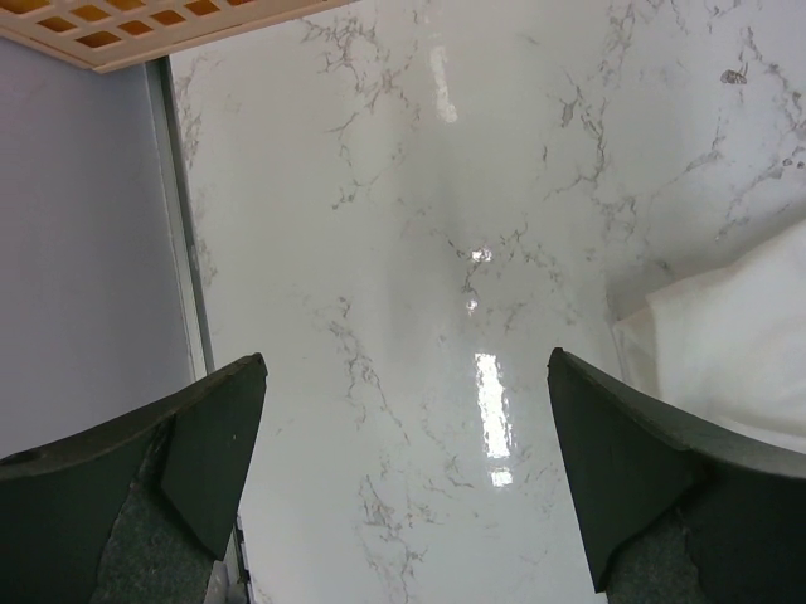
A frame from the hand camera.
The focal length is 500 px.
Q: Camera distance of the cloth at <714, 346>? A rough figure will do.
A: 24 cm
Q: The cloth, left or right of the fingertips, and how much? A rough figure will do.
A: right: 15 cm
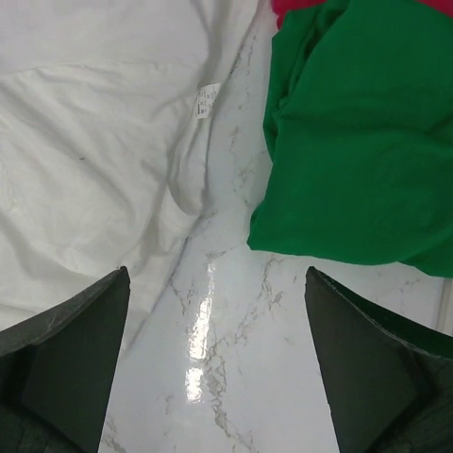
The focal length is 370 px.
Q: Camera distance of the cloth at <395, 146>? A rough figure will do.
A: 26 cm
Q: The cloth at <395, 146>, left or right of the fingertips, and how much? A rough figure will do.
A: right: 13 cm
